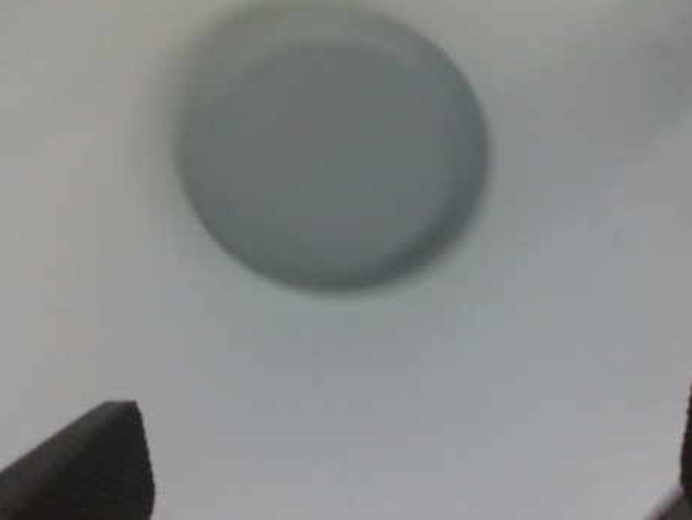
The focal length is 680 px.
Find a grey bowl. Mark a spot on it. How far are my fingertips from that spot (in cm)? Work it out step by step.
Where the fingertips would meet: at (412, 440), depth ≈ 11.9 cm
Grey bowl: at (331, 144), depth ≈ 41.3 cm
Forward = object depth − fingertip depth = 41.3 − 11.9 = 29.4 cm
Right of the fingertips ≈ -4.0 cm
Down from the fingertips ≈ -10.8 cm
Total distance = √(forward² + right² + down²) = √(29.4² + (-4.0)² + (-10.8)²) = 31.6 cm
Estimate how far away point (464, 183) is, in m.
0.425
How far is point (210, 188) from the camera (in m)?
0.394
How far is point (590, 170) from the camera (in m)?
0.454
